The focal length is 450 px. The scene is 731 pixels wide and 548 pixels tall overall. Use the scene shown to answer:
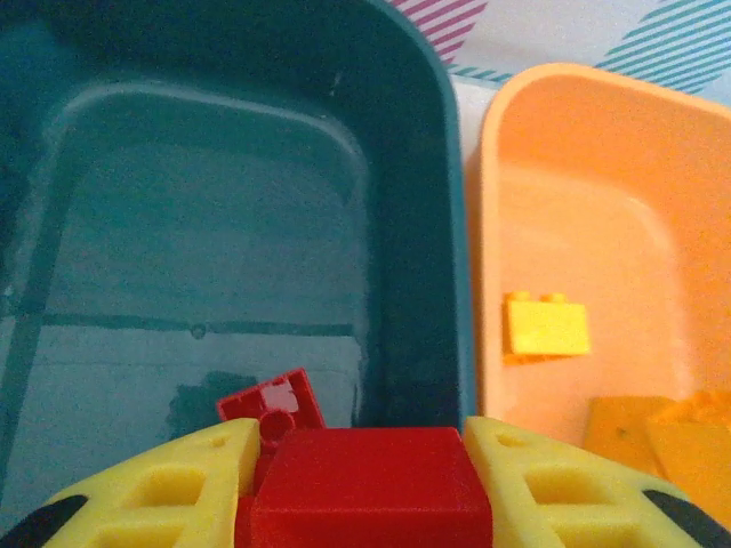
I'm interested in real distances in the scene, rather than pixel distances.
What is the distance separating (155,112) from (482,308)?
0.154 metres

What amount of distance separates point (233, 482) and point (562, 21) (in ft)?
0.880

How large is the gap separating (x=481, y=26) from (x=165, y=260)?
0.199m

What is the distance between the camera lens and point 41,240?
0.548 feet

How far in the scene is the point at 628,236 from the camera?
247 millimetres

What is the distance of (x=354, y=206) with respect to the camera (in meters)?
0.204

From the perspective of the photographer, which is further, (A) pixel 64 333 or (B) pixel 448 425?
(A) pixel 64 333

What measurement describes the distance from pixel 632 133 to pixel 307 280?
16.0cm

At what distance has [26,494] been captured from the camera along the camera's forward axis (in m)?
0.146

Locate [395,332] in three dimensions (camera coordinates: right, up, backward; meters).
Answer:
(0.014, -0.022, -0.174)

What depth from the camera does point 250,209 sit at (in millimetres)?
192

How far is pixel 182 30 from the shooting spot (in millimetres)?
166

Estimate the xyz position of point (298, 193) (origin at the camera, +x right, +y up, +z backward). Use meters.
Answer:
(-0.027, 0.036, -0.199)

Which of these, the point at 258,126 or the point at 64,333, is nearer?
the point at 64,333

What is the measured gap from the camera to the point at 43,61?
0.155m

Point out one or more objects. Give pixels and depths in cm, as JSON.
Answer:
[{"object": "teal tub", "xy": [206, 227], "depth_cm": 18.5}, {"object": "red brick", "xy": [366, 497], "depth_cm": 6.2}]

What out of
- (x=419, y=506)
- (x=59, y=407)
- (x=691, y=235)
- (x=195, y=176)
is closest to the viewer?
(x=419, y=506)

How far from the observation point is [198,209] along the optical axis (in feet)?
0.612
